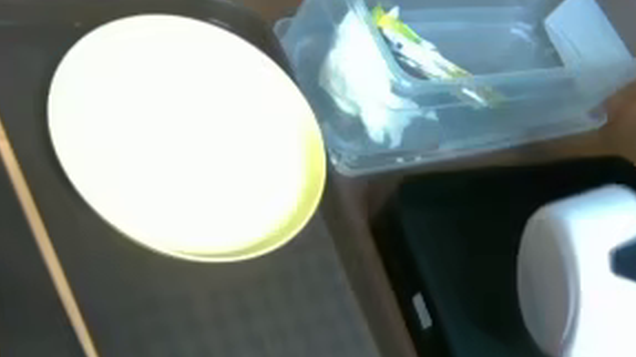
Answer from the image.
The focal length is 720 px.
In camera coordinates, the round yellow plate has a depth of forty-eight centimetres.
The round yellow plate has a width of nineteen centimetres.
